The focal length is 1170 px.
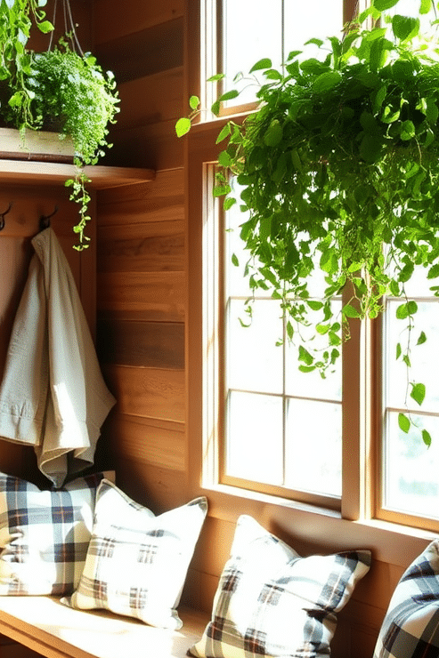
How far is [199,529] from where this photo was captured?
12.1 feet

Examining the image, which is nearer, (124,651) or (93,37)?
(124,651)

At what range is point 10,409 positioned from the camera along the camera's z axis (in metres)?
4.02

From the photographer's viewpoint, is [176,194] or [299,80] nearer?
[299,80]

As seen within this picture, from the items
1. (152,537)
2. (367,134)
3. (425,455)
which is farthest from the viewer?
(152,537)

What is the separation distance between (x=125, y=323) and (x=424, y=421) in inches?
58.9

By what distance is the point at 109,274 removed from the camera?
4.31 metres

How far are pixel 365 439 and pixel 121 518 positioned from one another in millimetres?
1044

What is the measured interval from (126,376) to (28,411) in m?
0.39

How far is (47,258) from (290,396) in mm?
1141

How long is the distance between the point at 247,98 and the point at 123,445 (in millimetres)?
1365

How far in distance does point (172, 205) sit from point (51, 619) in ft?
4.64

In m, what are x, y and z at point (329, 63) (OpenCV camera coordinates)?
(0.22, -0.54, 2.38)

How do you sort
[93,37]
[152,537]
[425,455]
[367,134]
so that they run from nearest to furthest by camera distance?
[367,134] → [425,455] → [152,537] → [93,37]

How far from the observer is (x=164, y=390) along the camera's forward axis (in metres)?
4.00

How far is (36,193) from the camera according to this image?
4.21 metres

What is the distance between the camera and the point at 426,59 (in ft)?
7.71

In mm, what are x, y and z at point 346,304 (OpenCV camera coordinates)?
(280, -54, 2593)

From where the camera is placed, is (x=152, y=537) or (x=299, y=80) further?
(x=152, y=537)

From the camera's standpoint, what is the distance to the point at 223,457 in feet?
12.4

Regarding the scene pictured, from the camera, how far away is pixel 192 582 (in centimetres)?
384

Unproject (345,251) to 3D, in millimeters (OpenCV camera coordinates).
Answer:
(267, -165, 2504)

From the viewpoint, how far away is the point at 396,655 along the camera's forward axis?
2.67 m
